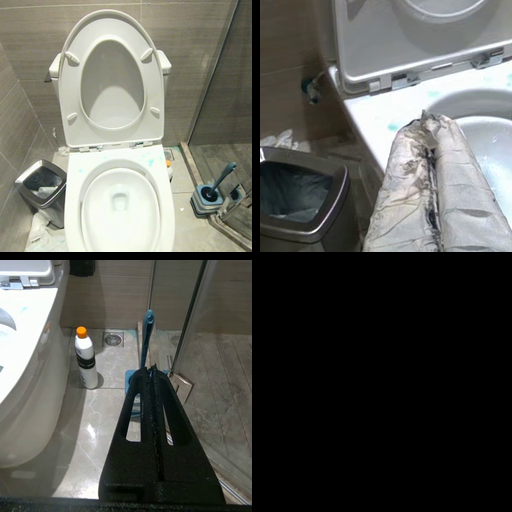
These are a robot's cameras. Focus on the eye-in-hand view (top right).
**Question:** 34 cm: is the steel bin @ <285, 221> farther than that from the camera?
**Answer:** Yes.

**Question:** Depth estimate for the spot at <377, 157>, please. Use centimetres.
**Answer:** That's 57.3 cm.

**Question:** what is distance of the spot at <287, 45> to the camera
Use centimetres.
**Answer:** Maybe 96.0 cm.

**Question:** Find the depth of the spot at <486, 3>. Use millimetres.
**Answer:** About 648 mm.

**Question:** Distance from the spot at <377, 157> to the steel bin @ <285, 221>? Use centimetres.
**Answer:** About 20.7 cm, straight-line.

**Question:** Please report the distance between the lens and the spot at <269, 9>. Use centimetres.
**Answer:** It's 88.8 cm away.

